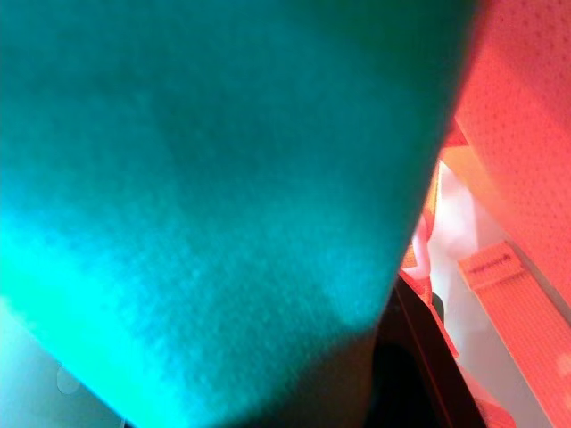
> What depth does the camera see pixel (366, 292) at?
Approximately 60 millimeters.
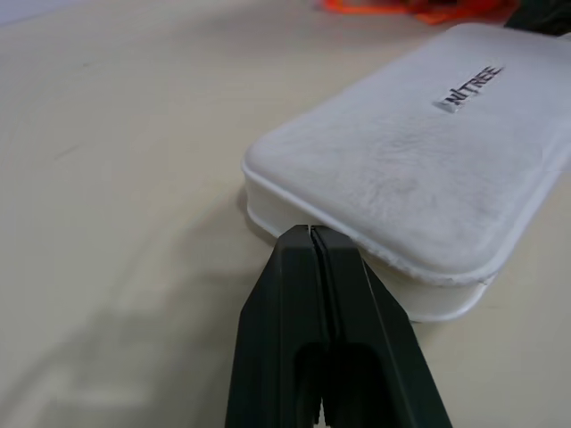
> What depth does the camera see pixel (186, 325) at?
Approximately 117 millimeters.
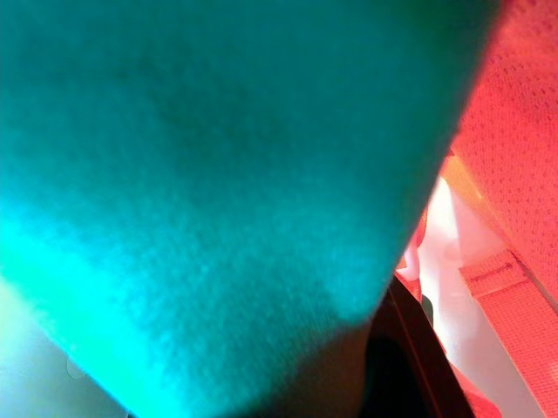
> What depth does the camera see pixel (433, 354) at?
Approximately 61 millimeters.
